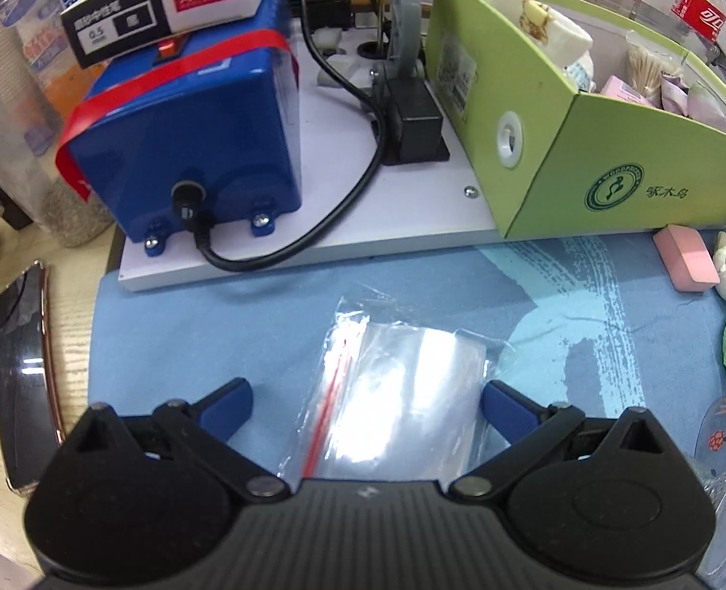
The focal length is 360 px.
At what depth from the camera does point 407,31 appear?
14.6cm

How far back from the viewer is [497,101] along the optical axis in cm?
13.5

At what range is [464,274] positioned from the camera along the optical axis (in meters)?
0.171

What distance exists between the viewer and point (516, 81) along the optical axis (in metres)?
0.115

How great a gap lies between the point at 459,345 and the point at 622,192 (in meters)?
0.110

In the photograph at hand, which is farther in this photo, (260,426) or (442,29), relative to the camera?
(442,29)

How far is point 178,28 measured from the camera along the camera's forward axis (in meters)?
0.112

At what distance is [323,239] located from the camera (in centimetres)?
16.2

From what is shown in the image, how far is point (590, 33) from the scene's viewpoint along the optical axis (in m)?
0.175

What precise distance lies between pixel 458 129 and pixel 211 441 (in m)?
0.198

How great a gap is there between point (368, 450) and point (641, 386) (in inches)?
5.94

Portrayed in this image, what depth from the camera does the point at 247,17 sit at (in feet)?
0.395

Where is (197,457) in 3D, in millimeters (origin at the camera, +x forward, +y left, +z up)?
(67, 37, -36)

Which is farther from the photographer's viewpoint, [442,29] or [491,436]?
[442,29]

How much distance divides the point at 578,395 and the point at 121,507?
0.181 meters

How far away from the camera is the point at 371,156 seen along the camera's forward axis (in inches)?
7.24

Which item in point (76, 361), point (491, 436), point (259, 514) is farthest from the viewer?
point (76, 361)

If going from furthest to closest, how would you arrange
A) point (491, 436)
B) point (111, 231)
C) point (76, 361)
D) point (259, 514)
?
point (111, 231)
point (76, 361)
point (491, 436)
point (259, 514)

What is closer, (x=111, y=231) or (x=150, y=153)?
(x=150, y=153)

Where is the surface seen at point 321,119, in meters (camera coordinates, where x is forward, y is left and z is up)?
(0.199, 0.026, 0.108)

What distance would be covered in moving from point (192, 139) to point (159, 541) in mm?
131

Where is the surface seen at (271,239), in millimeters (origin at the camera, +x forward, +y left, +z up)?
(162, 43, 26)

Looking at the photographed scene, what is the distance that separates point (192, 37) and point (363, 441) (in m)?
0.194
